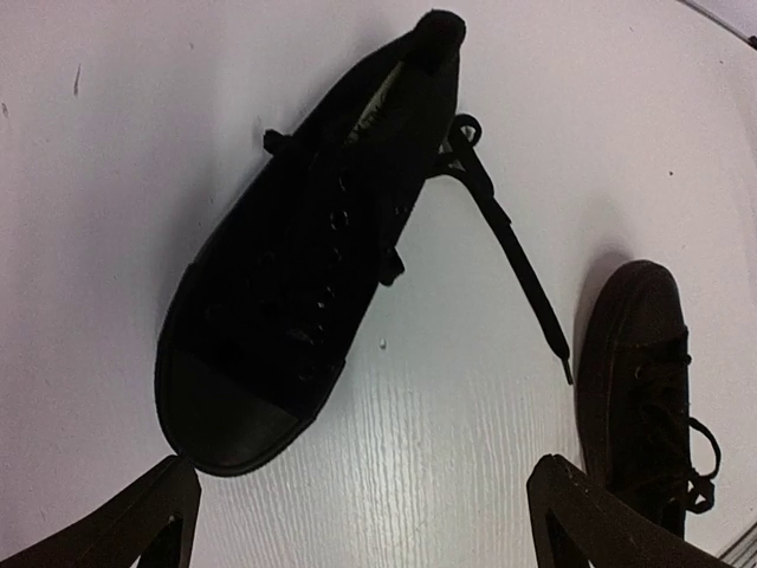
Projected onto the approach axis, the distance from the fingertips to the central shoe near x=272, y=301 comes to 0.083 meters.
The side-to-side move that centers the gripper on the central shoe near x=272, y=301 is 0.041 meters to the left.
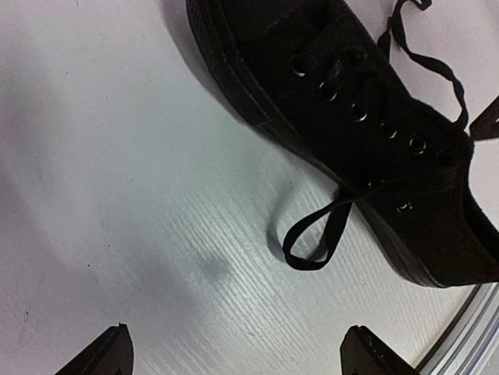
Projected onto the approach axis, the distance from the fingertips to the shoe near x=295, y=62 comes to 0.068 meters.
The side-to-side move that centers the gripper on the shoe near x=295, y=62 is 0.022 meters to the right.
